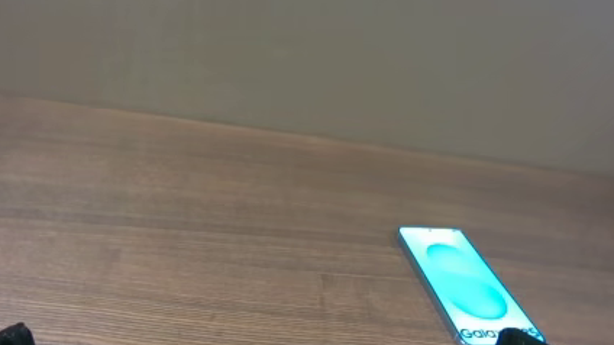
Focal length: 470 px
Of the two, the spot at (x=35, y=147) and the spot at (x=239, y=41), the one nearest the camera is the spot at (x=35, y=147).
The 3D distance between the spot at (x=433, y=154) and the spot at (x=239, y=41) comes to 0.303 m.
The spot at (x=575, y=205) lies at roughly 0.608 m from the camera.
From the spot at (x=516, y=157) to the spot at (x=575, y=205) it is 0.105 m.
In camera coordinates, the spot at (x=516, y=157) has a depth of 0.681 m.
